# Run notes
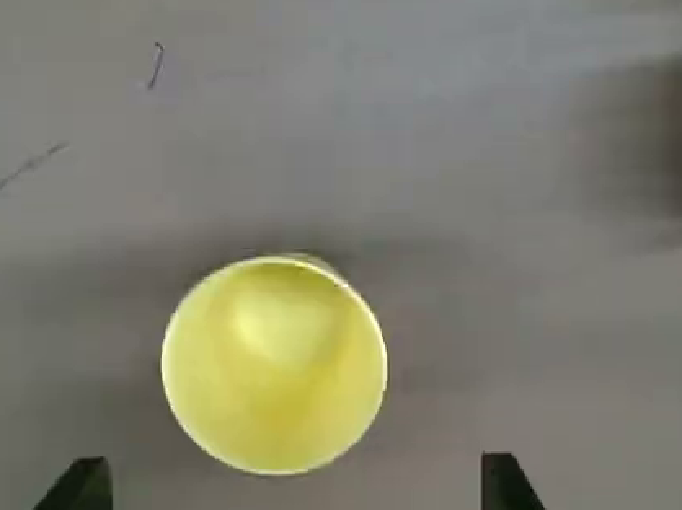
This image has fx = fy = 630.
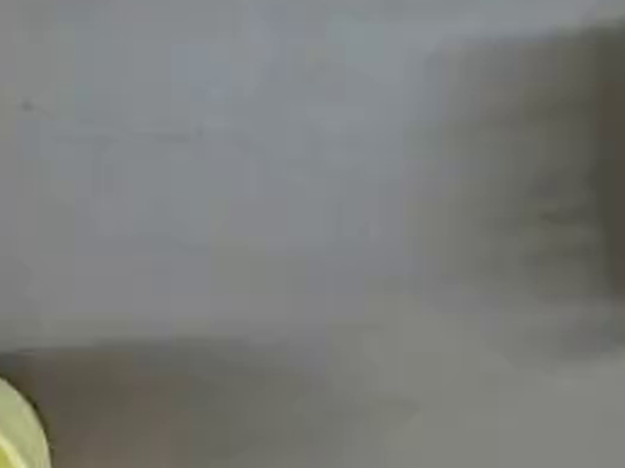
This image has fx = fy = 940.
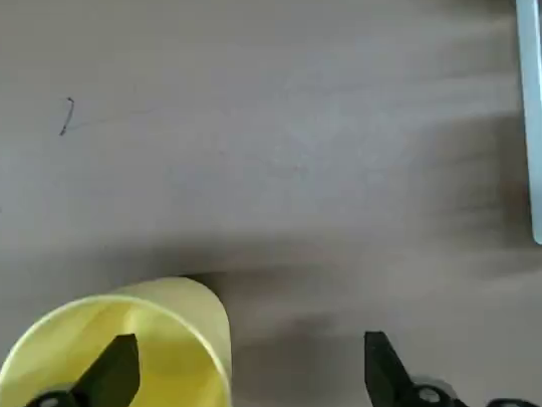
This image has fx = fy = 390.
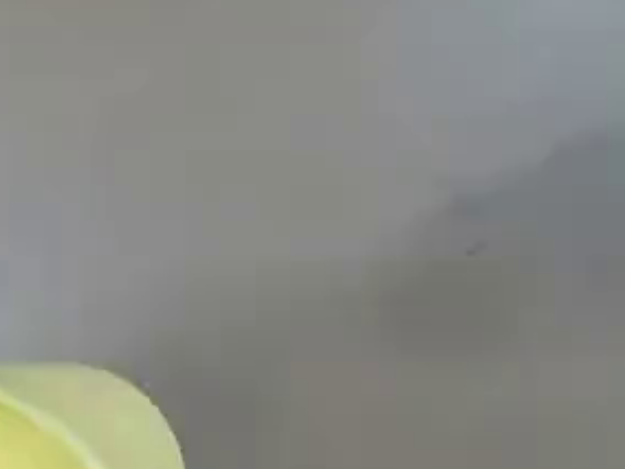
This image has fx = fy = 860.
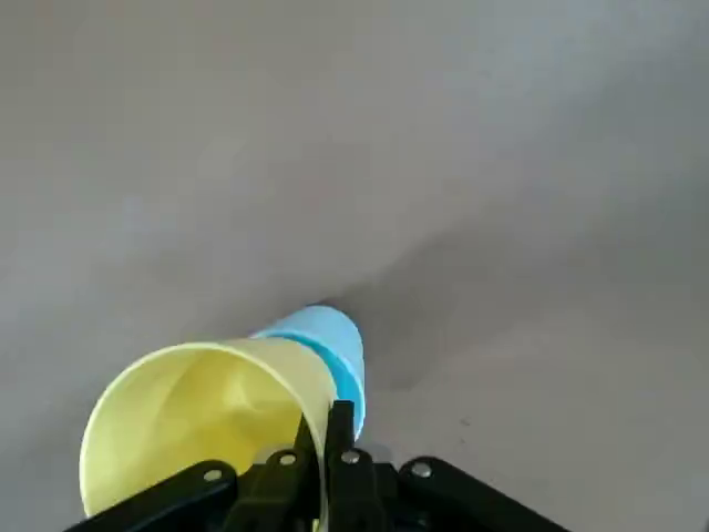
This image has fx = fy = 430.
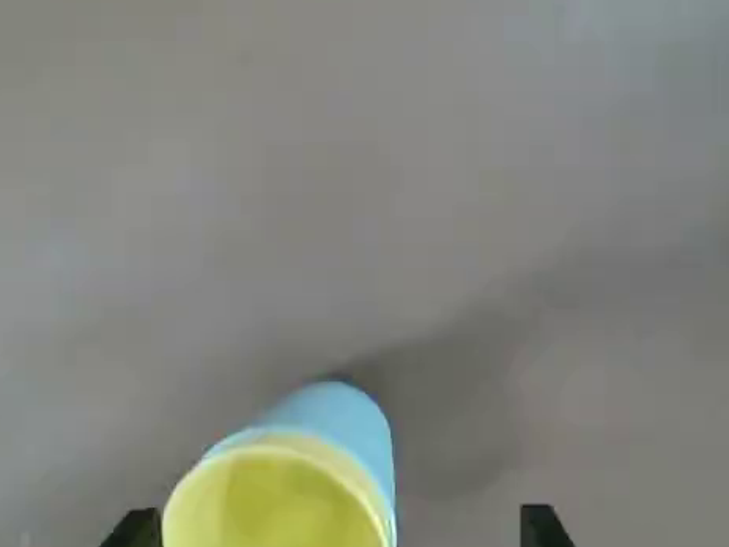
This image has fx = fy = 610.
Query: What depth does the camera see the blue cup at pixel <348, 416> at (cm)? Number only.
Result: 23.6
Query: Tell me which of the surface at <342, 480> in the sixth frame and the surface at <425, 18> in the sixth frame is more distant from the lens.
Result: surface at <425, 18> in the sixth frame
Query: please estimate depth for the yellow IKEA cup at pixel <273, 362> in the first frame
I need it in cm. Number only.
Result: 29.2
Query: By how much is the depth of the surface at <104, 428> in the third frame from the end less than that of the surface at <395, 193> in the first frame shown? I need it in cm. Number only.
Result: 14.2
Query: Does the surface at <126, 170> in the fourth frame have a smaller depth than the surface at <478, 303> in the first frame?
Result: no
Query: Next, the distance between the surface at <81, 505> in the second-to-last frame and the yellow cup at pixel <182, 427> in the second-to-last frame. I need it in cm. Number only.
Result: 27.0
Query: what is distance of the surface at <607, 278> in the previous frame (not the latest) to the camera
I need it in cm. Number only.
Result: 26.4
